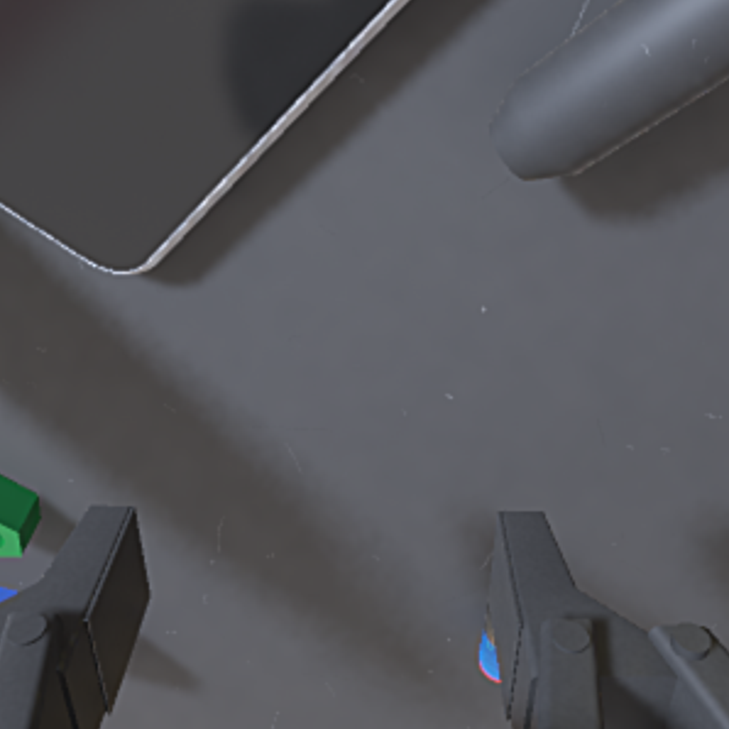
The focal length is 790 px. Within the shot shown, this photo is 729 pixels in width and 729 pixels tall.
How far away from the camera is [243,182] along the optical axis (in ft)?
0.48

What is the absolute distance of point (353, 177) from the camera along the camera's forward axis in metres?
0.14

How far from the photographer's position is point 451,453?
199mm

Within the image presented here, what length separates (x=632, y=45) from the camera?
0.332ft

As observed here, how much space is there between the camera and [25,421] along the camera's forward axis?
0.22 m

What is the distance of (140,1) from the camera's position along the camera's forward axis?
115 mm

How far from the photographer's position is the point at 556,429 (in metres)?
0.19
